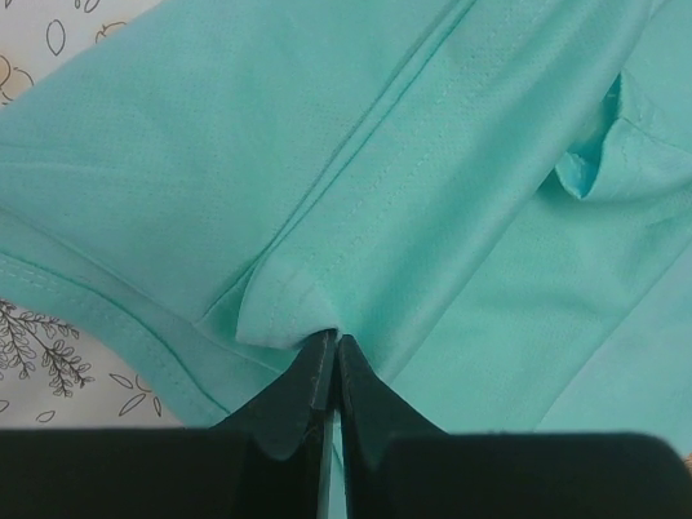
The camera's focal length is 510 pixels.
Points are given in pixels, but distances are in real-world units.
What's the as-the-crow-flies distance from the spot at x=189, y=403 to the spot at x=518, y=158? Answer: The distance from the spot at x=189, y=403 to the spot at x=518, y=158 is 5.3 inches.
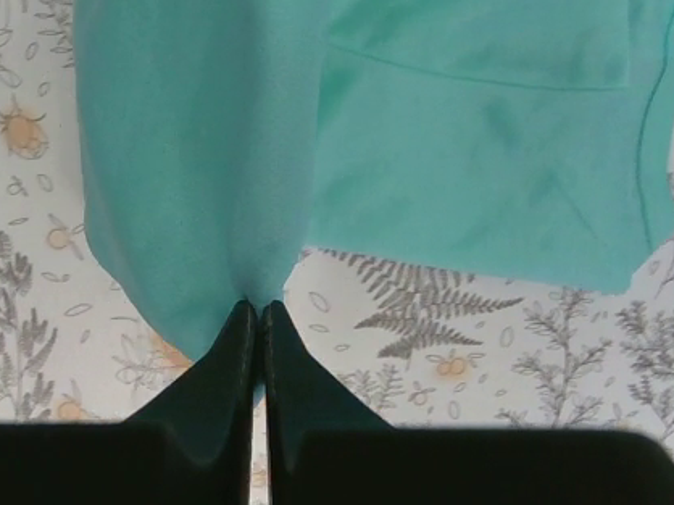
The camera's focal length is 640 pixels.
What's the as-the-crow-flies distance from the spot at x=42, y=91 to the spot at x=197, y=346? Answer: The distance from the spot at x=42, y=91 to the spot at x=197, y=346 is 5.9 inches.
